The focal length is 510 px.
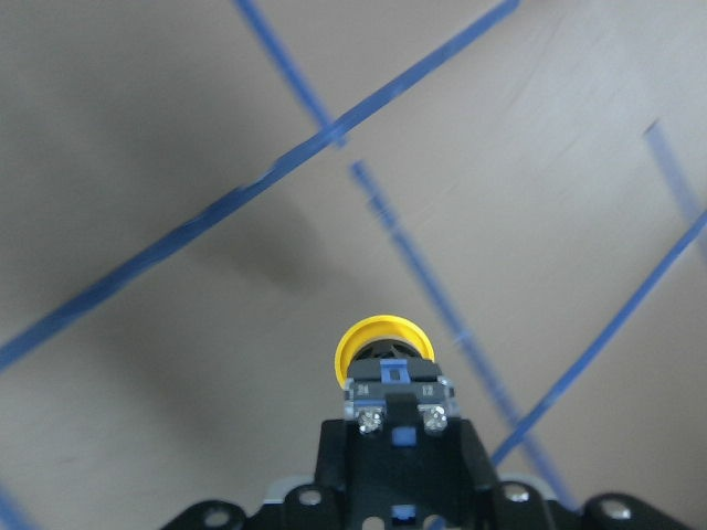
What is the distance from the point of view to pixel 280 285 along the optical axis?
0.968 ft

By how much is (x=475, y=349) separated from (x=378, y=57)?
0.202 m

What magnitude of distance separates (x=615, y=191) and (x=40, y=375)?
40.8 centimetres

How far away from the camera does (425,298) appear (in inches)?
13.12

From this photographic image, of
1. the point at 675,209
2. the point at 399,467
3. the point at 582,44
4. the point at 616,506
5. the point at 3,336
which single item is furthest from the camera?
the point at 675,209

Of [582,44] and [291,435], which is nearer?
[291,435]

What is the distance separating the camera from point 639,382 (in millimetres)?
408

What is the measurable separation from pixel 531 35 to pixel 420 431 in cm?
34.5

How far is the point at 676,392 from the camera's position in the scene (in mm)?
426

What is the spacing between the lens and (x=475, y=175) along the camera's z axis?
0.353 metres

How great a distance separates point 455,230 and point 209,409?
0.624 ft

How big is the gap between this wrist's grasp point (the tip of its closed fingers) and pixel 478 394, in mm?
201

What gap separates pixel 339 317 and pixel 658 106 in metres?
0.335

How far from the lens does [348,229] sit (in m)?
0.314

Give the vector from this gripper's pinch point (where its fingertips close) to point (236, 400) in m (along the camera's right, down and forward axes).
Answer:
(-0.078, 0.016, 0.123)

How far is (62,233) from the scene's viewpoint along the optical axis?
0.830 feet

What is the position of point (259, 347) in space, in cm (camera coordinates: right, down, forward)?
(-5.5, 4.5, 28.9)

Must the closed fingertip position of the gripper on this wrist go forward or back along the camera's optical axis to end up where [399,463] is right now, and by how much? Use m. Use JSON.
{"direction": "back", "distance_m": 0.032}

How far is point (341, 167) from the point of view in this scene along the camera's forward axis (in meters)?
0.314

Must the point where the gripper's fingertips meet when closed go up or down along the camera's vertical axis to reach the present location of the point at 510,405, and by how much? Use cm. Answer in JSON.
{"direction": "down", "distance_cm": 3.9}

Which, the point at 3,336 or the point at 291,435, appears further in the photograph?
the point at 291,435

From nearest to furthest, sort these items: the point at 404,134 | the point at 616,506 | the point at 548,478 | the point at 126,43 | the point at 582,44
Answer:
the point at 616,506 → the point at 126,43 → the point at 404,134 → the point at 548,478 → the point at 582,44

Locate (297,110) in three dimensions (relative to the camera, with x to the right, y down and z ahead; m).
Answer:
(-0.035, -0.093, 0.304)

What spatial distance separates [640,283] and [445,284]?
18.5 cm

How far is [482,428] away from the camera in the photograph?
0.347m

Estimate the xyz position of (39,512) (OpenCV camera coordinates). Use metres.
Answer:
(-0.152, 0.117, 0.243)

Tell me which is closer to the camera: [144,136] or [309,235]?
[144,136]
